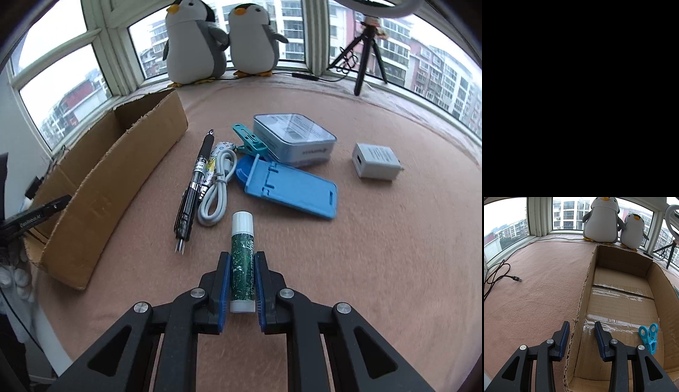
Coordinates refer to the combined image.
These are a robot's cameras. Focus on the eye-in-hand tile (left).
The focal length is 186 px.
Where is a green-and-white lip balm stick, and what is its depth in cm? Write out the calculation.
Position in the image: (241, 262)
Edge pixels: (231, 262), (253, 262)
Size in pixels = 253 − 231 = 22 px
True size ≈ 1.4 cm
Distance = focal length × true size ÷ size in pixels = 186 × 1.4 ÷ 22 = 11.8 cm
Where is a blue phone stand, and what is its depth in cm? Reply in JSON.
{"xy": [290, 187], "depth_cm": 14.7}
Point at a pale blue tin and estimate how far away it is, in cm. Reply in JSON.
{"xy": [294, 137], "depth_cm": 14.9}
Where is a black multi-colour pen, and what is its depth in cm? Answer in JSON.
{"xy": [194, 187], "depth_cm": 15.3}
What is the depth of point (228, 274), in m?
0.102
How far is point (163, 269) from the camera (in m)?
0.133
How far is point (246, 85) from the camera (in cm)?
34.7
